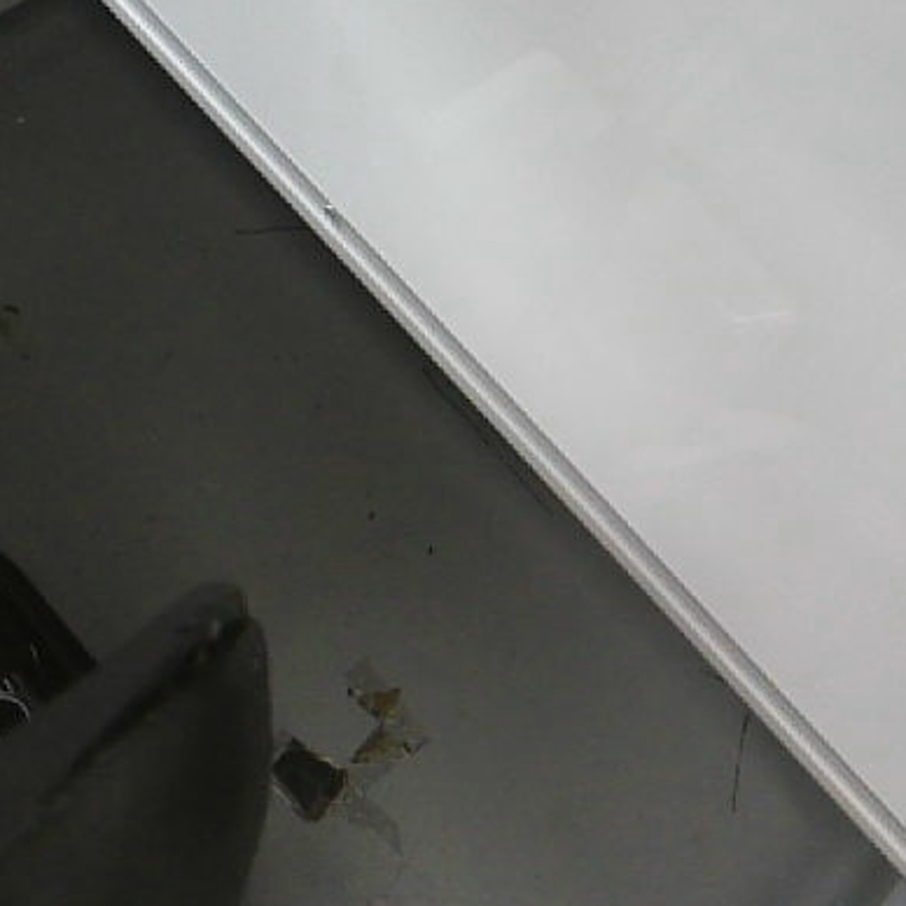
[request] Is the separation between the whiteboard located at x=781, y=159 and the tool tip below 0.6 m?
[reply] yes
